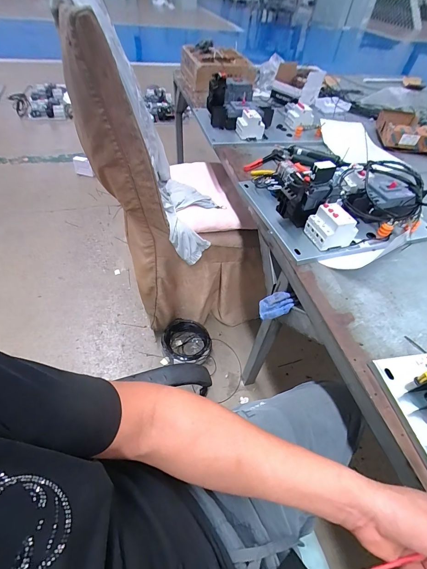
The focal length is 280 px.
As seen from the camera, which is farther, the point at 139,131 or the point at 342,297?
the point at 139,131

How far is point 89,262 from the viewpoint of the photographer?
1402mm

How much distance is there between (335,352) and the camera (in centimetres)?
48.8

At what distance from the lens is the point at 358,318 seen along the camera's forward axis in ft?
1.698

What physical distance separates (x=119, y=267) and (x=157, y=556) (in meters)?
1.268

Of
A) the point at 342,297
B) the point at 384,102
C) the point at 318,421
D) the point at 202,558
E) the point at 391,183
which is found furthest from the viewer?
the point at 384,102

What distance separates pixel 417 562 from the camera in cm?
28.1

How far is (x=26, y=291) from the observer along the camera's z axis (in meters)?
1.260

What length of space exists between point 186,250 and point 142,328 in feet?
1.515

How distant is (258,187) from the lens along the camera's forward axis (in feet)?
2.482

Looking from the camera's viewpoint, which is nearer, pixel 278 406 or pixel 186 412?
pixel 186 412

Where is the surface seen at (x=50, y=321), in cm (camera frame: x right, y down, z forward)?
(-68.8, 15.9, 114.5)

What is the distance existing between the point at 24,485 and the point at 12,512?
1.5cm

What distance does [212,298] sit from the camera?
1.189 m

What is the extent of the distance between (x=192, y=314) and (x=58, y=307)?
1.947 feet

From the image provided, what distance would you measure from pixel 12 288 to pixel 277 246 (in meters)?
1.267

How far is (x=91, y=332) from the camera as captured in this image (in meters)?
1.132

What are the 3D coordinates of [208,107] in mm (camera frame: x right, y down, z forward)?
(-22, -674, 1108)

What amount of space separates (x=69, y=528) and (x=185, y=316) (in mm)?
975

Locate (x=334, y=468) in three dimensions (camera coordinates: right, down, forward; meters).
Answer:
(0.132, 0.202, 0.298)

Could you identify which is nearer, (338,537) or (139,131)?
(139,131)

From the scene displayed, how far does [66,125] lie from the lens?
2.265 meters

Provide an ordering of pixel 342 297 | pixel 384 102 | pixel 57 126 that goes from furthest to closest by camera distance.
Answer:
pixel 57 126 > pixel 384 102 > pixel 342 297
